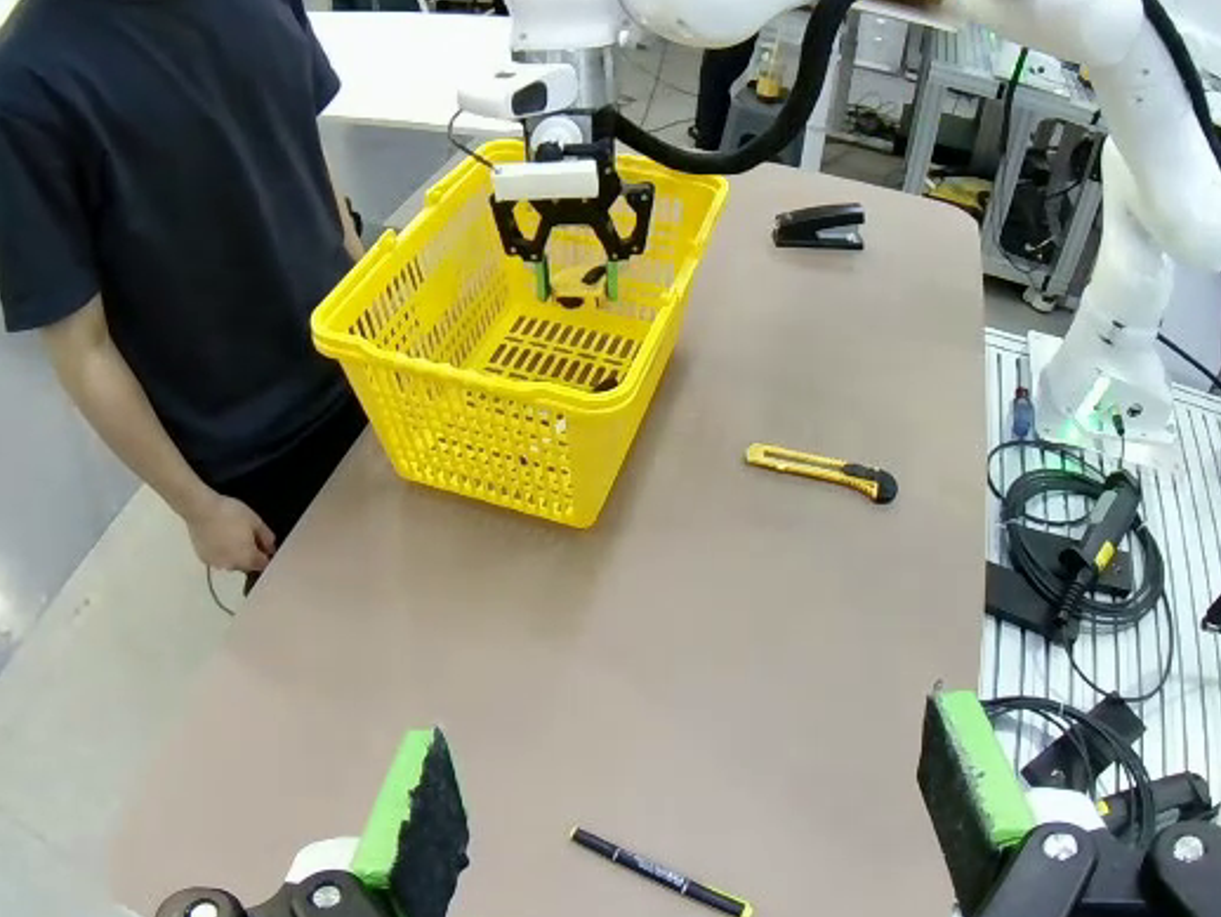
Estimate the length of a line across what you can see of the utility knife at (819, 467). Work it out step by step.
Real span ≈ 14.4 cm
Endpoints: (750, 446), (897, 491)
Span in pixels = √((897 - 750)² + (491 - 446)²) = 154 px
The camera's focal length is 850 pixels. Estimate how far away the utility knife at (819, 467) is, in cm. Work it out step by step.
Distance from the camera = focal length × real span / span in pixels = 850 × 14.4 / 154 = 79.5 cm
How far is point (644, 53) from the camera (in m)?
3.904
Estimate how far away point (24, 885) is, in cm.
119.7
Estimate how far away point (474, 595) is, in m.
0.681
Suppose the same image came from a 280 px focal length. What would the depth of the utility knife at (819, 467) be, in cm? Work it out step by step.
Distance from the camera = focal length × real span / span in pixels = 280 × 14.4 / 154 = 26.2 cm
